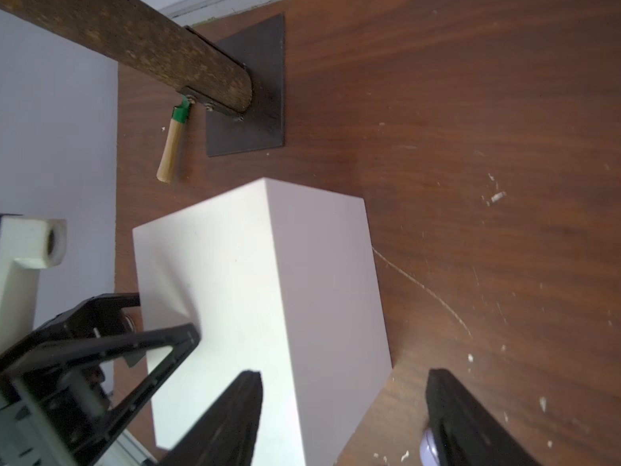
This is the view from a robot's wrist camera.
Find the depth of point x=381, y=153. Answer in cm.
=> 26.2 cm.
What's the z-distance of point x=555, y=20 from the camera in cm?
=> 18.6 cm.
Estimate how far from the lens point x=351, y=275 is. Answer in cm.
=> 22.2 cm.
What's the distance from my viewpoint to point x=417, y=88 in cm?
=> 24.3 cm.
